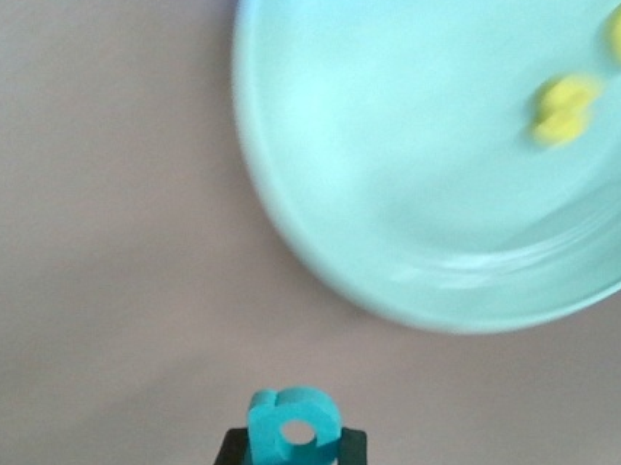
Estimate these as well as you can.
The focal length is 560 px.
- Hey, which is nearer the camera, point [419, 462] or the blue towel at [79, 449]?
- not in frame
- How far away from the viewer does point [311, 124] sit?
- about 20.6 cm
